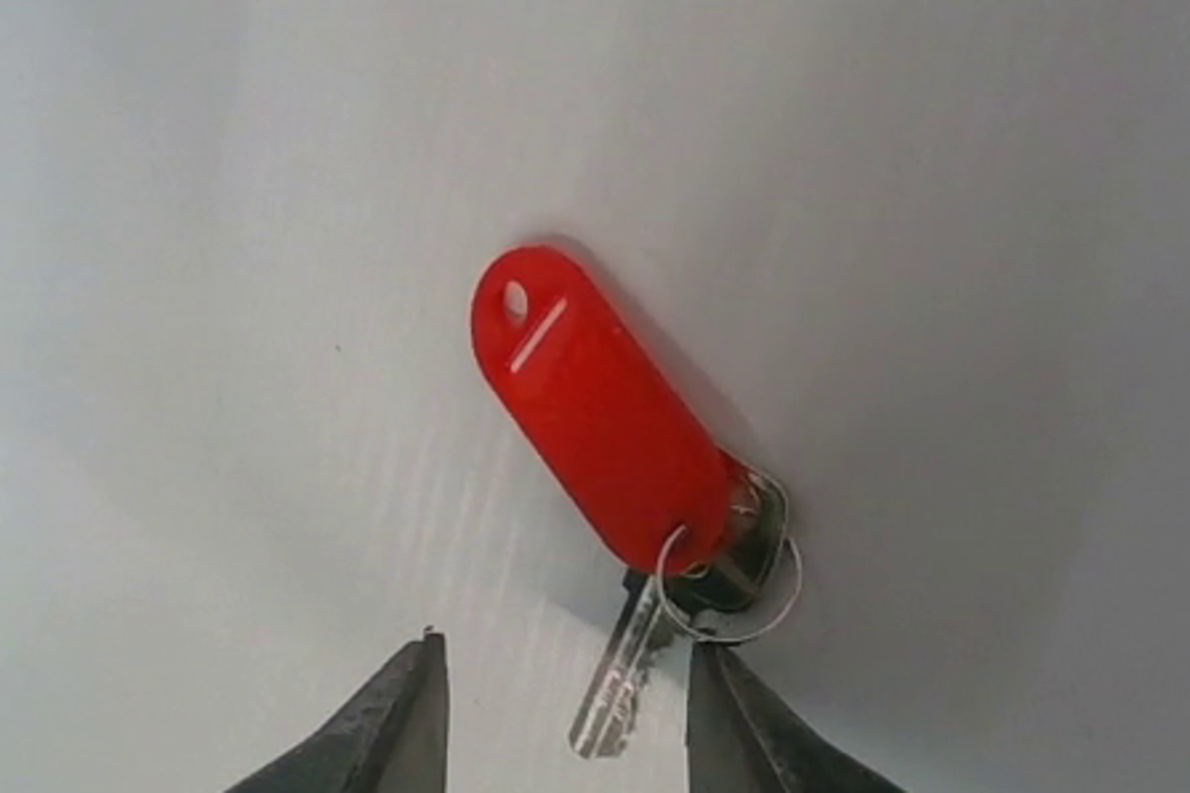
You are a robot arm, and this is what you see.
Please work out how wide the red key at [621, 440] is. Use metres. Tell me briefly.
To grasp the red key at [621, 440], the gripper must open about 0.019 metres.
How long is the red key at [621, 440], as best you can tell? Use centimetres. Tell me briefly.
End to end, the red key at [621, 440] spans about 4.8 centimetres.
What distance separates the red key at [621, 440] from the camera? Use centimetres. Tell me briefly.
The red key at [621, 440] sits 14.5 centimetres from the camera.
